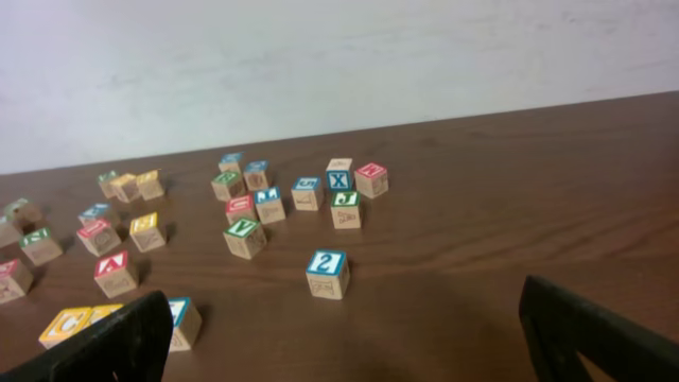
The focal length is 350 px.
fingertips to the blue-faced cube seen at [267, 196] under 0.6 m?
Yes.
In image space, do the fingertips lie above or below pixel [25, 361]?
Above.
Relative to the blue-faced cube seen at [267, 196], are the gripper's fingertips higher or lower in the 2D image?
Lower.
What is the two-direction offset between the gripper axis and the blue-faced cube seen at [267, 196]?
Left 0.083 m and down 0.107 m.
